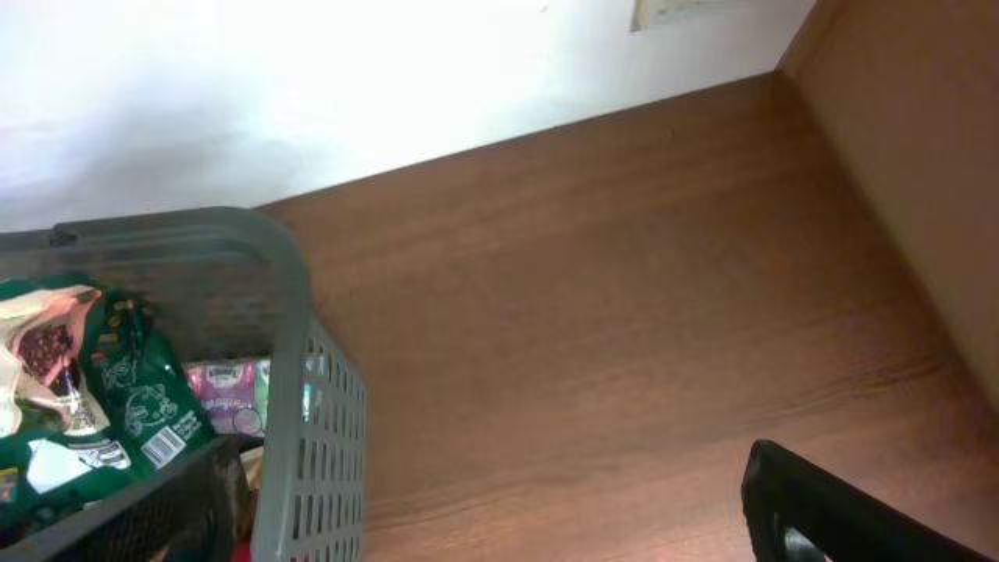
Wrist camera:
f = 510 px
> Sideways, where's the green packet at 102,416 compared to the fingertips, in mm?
It's 292 mm to the left.
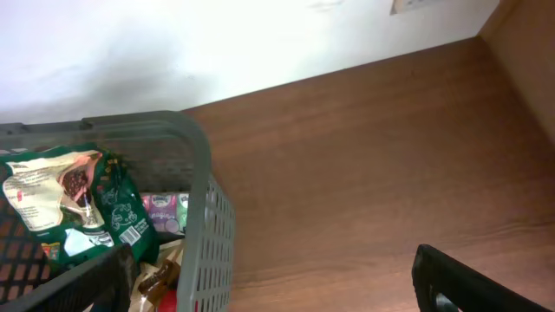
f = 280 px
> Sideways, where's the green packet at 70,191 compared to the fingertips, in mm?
It's 292 mm to the left.
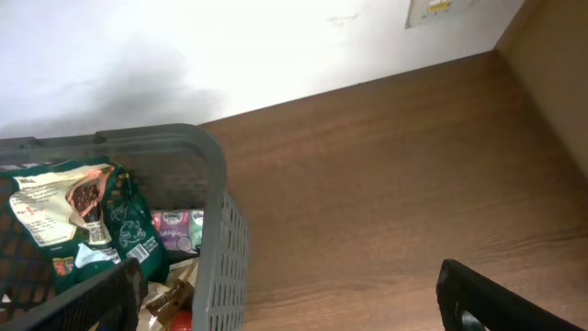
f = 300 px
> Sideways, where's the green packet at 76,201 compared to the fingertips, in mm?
It's 305 mm to the left.
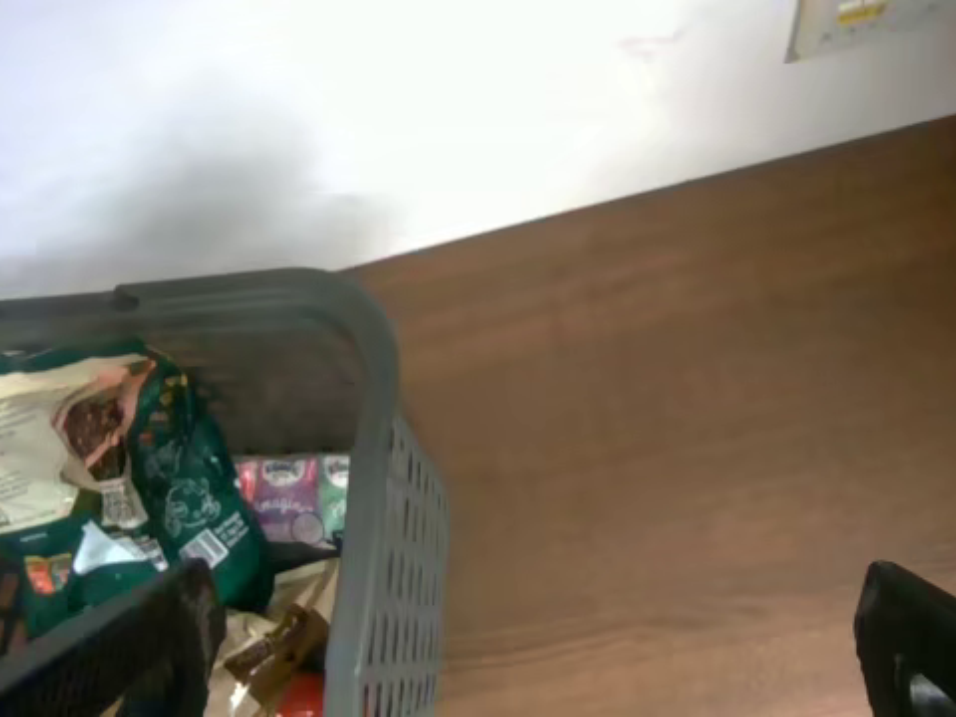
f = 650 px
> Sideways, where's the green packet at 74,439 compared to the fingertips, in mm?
It's 301 mm to the left.
